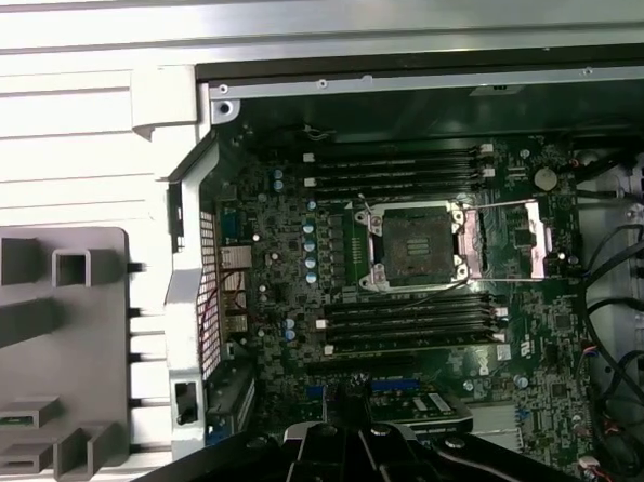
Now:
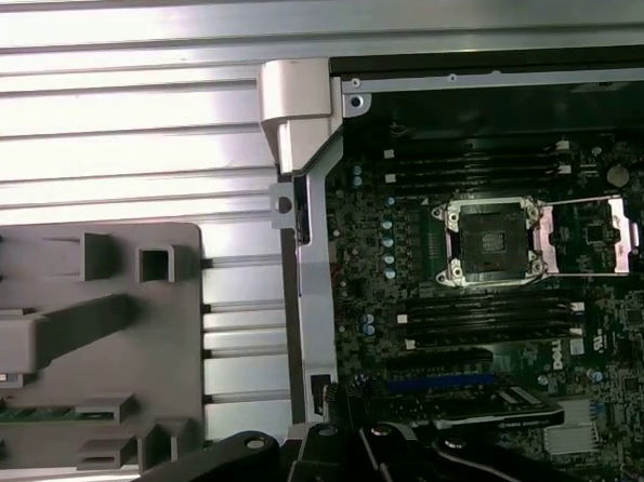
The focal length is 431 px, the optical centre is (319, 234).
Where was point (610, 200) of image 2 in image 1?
[527, 204]
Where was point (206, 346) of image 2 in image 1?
[133, 350]
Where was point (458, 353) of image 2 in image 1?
[381, 359]
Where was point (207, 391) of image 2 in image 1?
[134, 395]
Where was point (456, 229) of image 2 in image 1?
[379, 233]
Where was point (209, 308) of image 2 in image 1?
[137, 312]
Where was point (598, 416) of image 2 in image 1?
[524, 422]
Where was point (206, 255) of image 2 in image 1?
[132, 259]
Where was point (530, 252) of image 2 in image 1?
[456, 256]
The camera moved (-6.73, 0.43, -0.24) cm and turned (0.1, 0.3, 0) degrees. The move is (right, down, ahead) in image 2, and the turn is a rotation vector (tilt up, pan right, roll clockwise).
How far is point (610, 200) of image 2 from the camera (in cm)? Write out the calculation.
Match in image 1: (527, 204)
Lens distortion: small
Without the rotation = (527, 204) rotated by (-0.1, -0.3, 0) degrees = (524, 205)
Parallax in x = 524 - 610 = -86 px
Pixels from centre = 524 - 319 = 205 px
Depth = (focal length * move right - pixels from centre * move ahead) / parallax = (431 * (-6.73) - 205 * (-0.24)) / (-86) = (-2900.63 - (-49.2)) / (-86) = -2851.43 / (-86) = 33.2 cm
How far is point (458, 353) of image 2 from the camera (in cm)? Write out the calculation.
Match in image 1: (381, 359)
Lens distortion: small
Without the rotation = (381, 359) rotated by (-0.1, -0.3, 0) degrees = (379, 360)
Parallax in x = 379 - 458 = -79 px
Pixels from centre = 379 - 319 = 60 px
Depth = (focal length * move right - pixels from centre * move ahead) / parallax = (431 * (-6.73) - 60 * (-0.24)) / (-79) = (-2900.63 - (-14.4)) / (-79) = -2886.23 / (-79) = 36.5 cm
